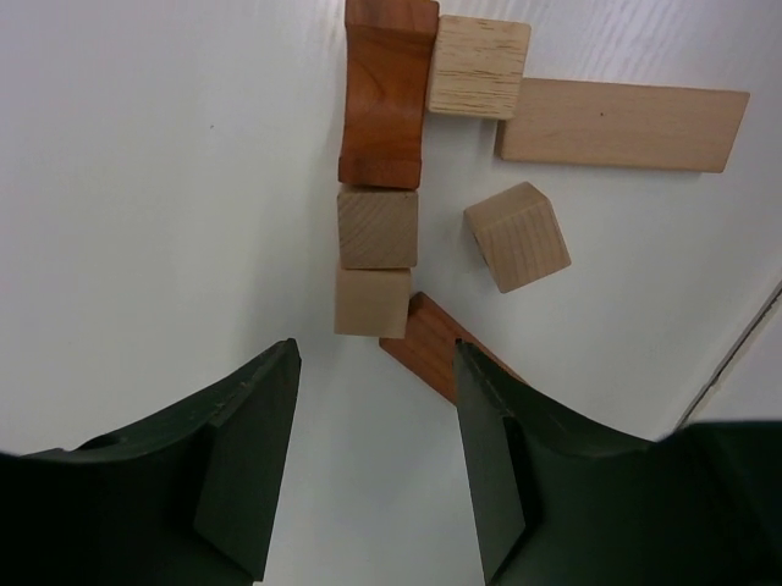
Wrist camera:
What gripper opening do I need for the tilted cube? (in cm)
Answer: 3.0 cm
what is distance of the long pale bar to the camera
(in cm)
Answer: 17.9 cm
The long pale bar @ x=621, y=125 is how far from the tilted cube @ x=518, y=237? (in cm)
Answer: 5.7 cm
